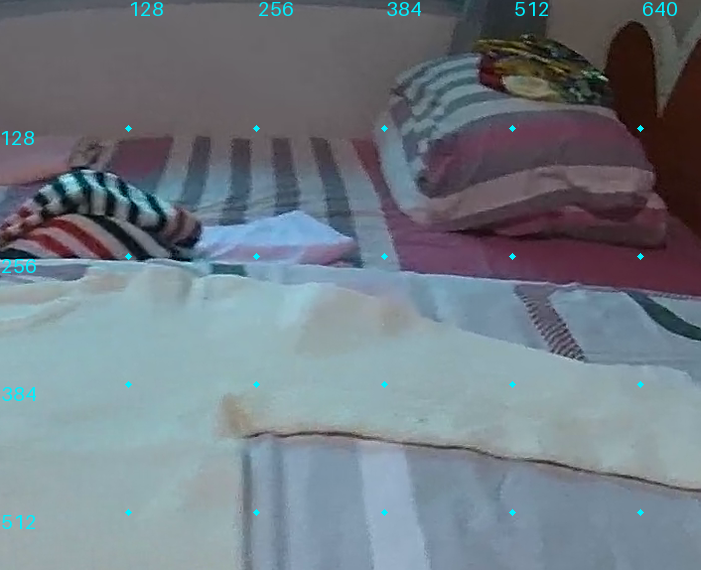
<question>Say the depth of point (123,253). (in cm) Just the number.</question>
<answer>96.5</answer>
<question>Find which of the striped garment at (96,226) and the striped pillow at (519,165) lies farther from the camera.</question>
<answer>striped pillow</answer>
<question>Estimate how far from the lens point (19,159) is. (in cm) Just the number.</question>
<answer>168.1</answer>
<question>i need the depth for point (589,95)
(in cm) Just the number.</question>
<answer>148.8</answer>
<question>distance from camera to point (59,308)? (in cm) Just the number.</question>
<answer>47.8</answer>
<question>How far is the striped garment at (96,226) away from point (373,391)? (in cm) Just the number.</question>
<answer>68.1</answer>
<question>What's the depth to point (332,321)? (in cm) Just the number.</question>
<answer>48.3</answer>
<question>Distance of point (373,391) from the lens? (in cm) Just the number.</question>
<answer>41.6</answer>
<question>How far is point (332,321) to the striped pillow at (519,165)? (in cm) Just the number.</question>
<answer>101.0</answer>
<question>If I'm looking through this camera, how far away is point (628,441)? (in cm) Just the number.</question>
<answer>39.9</answer>
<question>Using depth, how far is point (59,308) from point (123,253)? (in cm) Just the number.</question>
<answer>50.1</answer>
